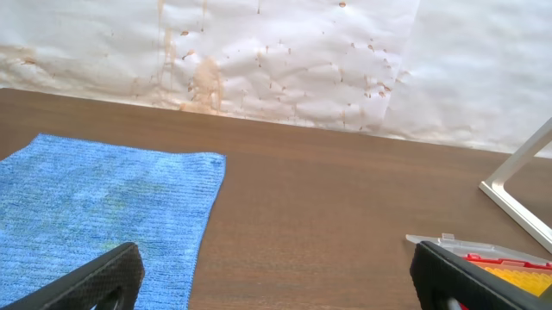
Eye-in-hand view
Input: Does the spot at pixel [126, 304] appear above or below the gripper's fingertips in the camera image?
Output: below
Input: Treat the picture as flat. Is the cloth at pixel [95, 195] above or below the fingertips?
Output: above
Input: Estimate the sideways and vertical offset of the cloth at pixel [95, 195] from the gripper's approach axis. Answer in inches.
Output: 9.1 inches left / 4.9 inches down
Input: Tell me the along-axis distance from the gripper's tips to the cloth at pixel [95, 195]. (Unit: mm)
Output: 202 millimetres
